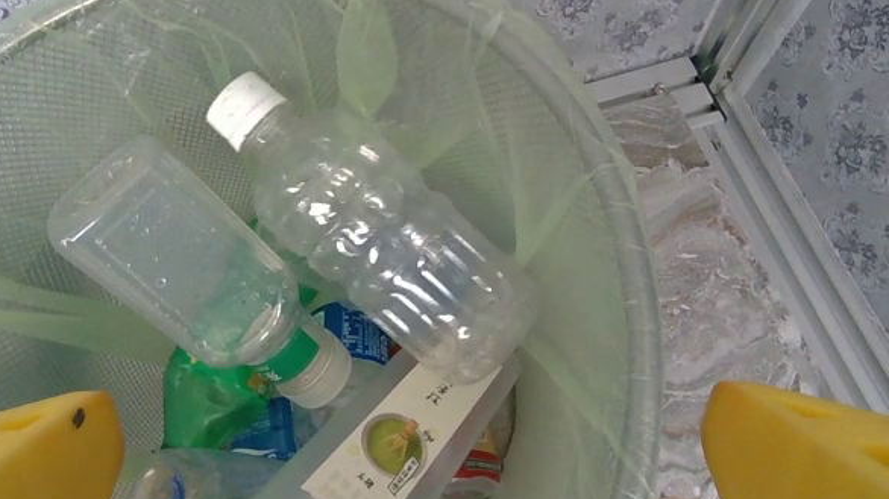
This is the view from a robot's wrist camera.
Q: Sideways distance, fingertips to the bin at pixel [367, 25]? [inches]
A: Best guess: 0.6 in left.
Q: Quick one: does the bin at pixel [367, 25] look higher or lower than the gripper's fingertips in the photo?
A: In the photo, the bin at pixel [367, 25] appears higher than the gripper's fingertips.
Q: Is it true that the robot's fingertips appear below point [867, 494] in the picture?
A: No.
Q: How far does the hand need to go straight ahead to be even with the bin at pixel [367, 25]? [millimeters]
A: Still 149 mm.
